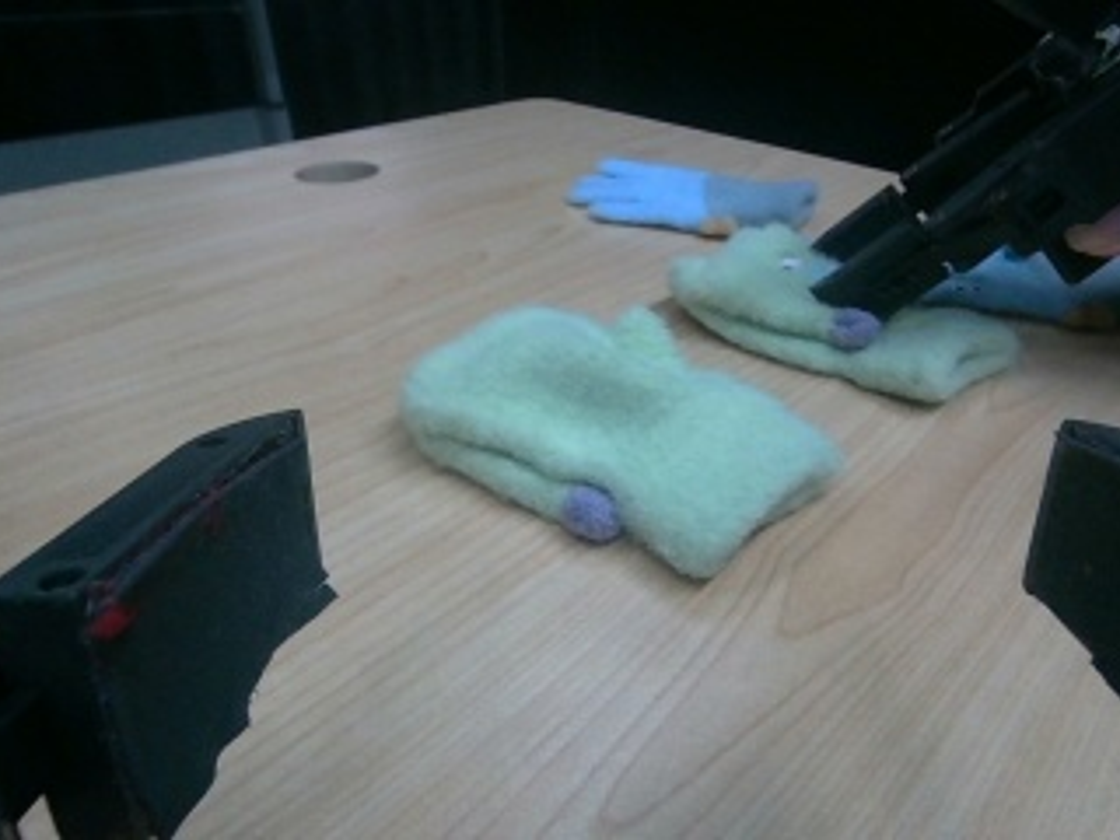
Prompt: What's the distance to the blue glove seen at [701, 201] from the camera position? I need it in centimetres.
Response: 39.1 cm

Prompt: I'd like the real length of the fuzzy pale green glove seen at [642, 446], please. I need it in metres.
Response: 0.107 m

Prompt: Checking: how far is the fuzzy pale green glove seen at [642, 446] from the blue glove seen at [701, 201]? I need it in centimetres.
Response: 23.1 cm

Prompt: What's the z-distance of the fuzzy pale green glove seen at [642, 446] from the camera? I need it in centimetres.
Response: 19.7 cm

